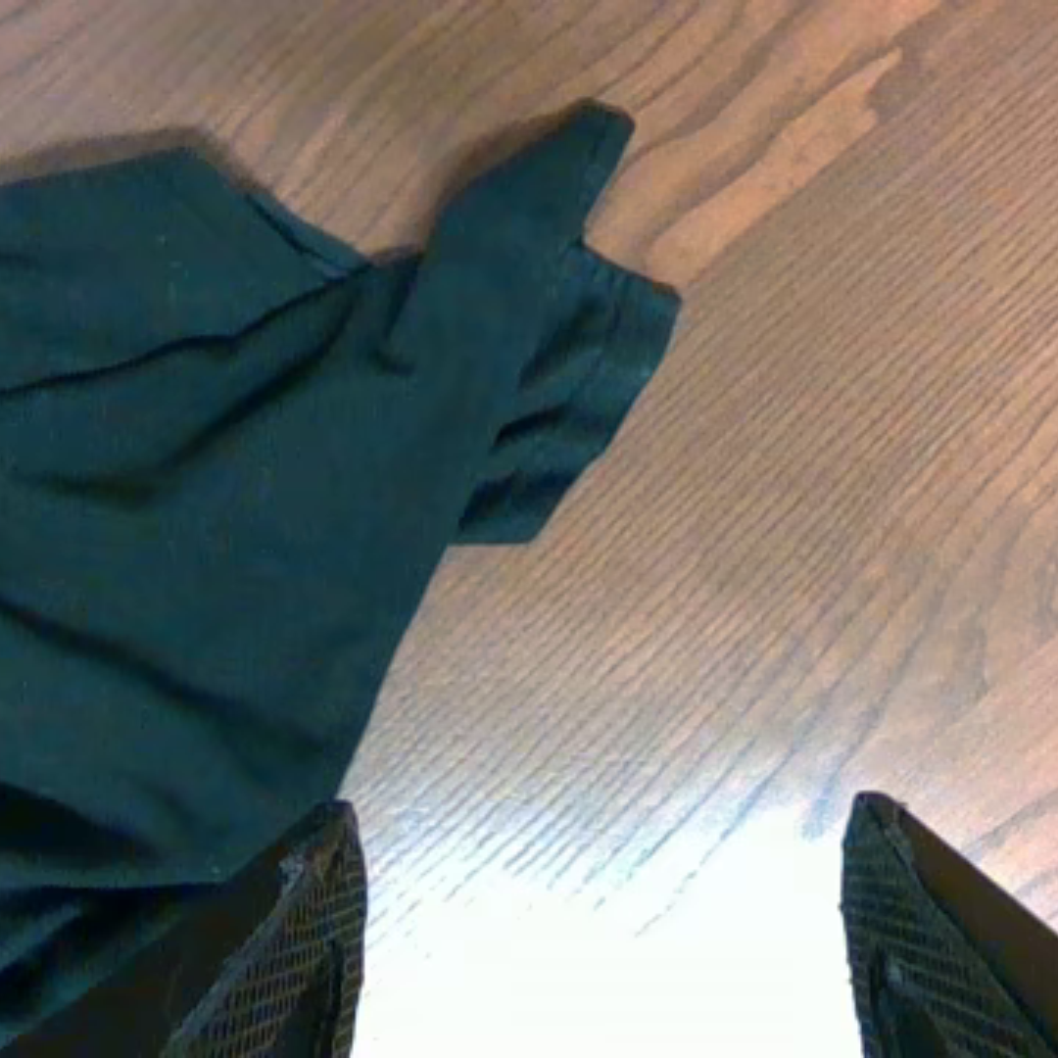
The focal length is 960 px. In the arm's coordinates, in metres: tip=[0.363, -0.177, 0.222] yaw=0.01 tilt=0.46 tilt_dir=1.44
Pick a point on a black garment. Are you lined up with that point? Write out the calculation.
Black garment: at (92, 439)
Where the gripper would land: (551, 645)
Error right in the image ≈ -0.152 m
Error up in the image ≈ 0.067 m
Image right, in the arm's axes = (cos(yaw), sin(yaw)) = (cos(0.01), sin(0.01)) = (1.000, 0.010)
Image up, in the arm's axes = (-sin(yaw), cos(yaw)) = (-0.010, 1.000)
Move = error right × image right + error up × image up = -0.152 × (1.000, 0.010) + 0.067 × (-0.010, 1.000) = (-0.153, 0.065) m
Goal = tip + move = (0.363, -0.177) + (-0.153, 0.065) = (0.210, -0.112) m
Distance to move = √((-0.153)² + 0.065²) = 0.166 m
Lined up (within 0.02 m)? 0.166 ≥ 0.02, so no
